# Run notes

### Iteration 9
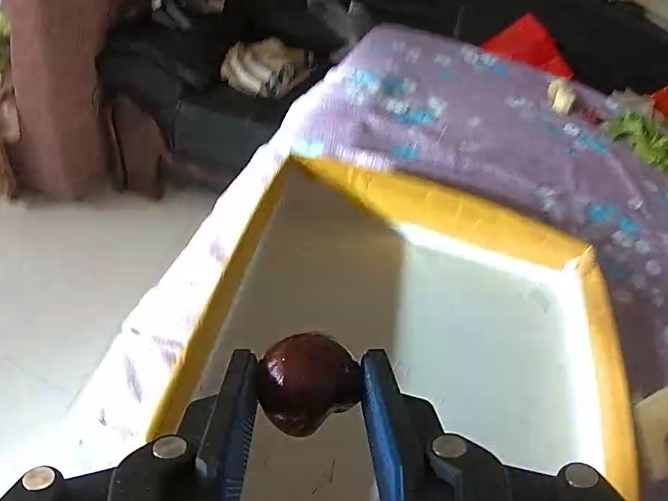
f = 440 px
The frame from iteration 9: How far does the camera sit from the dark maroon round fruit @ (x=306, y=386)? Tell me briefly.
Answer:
Somewhere near 10.0 cm.

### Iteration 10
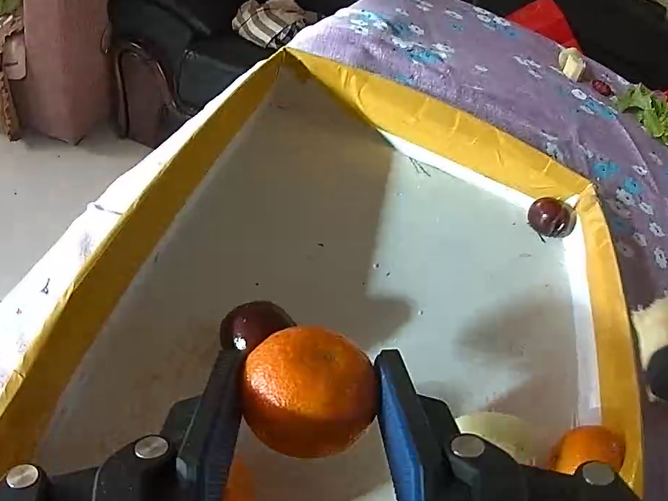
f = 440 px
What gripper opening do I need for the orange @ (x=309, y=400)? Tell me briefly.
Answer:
Around 3.1 cm across.
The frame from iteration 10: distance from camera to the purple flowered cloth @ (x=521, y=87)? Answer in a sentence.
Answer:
The camera is 42.4 cm from the purple flowered cloth @ (x=521, y=87).
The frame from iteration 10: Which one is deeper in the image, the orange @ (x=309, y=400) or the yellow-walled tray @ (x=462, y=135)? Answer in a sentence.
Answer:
The yellow-walled tray is further.
